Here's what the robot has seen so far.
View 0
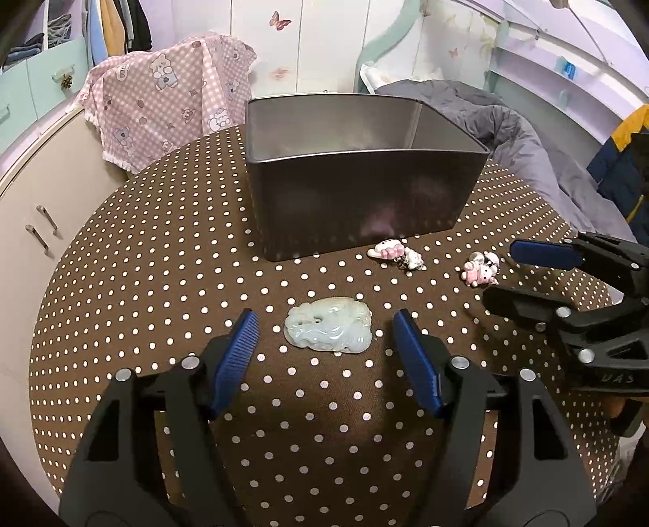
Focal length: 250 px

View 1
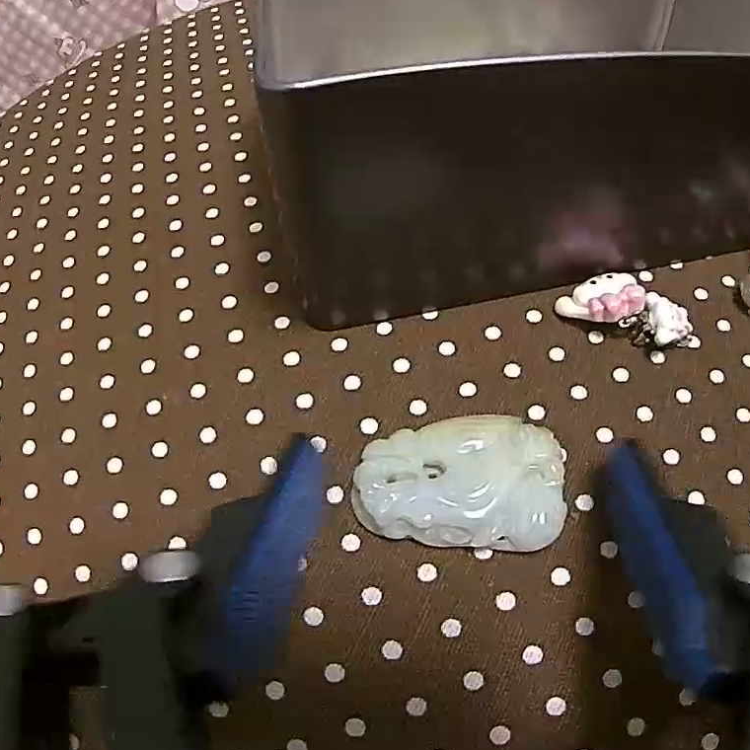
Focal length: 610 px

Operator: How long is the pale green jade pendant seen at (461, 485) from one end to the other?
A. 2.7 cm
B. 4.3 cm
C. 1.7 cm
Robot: B
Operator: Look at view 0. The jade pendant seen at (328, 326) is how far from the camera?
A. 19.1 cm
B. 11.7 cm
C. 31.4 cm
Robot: B
